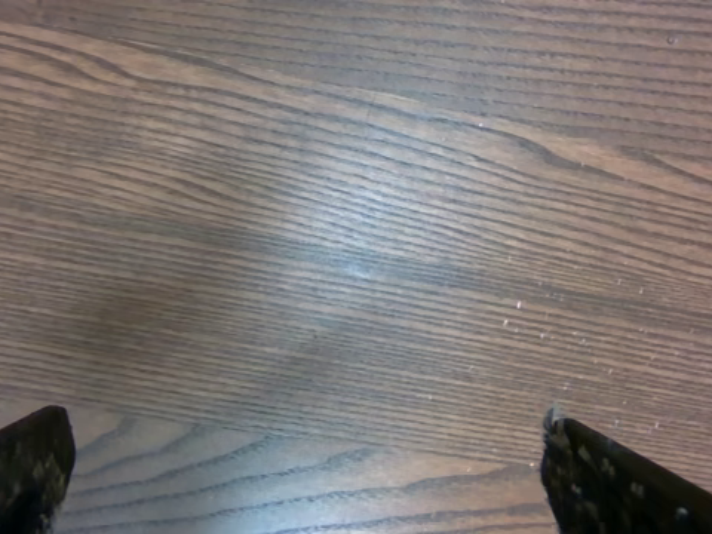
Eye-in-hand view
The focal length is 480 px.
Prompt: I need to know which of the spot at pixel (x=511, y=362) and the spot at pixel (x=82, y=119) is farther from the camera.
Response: the spot at pixel (x=511, y=362)

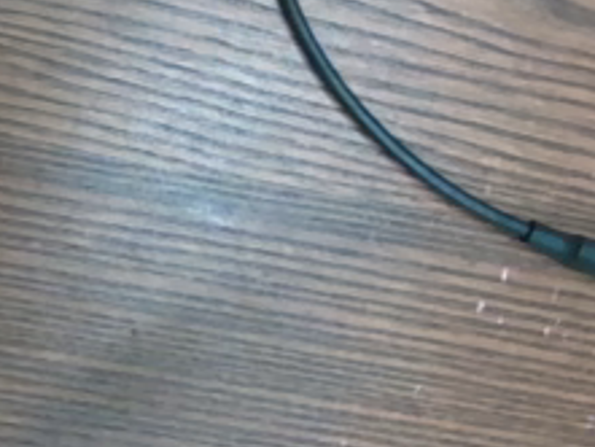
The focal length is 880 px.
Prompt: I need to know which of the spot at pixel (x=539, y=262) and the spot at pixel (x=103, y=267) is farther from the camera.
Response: the spot at pixel (x=539, y=262)

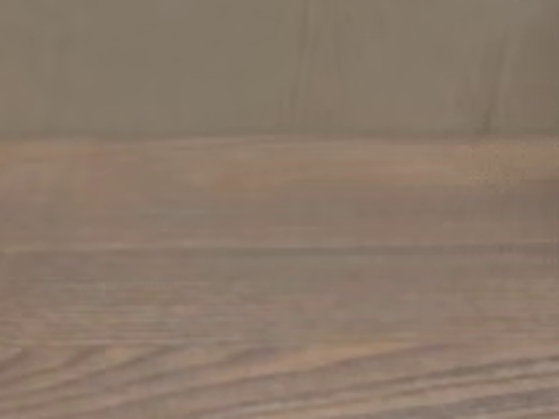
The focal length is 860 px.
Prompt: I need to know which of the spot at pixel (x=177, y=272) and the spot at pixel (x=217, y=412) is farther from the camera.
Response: the spot at pixel (x=177, y=272)

